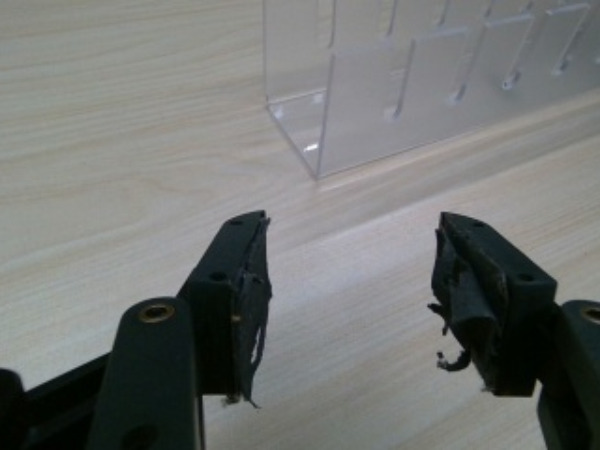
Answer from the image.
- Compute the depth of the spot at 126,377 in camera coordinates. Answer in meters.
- Looks like 0.057 meters.
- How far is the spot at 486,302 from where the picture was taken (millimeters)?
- Somewhere near 80 millimeters.
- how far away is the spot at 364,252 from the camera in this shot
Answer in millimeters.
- 183 millimeters from the camera.
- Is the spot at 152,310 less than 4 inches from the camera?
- yes
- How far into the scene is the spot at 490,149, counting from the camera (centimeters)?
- Estimated at 22.9 centimeters.
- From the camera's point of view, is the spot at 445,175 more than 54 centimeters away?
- no
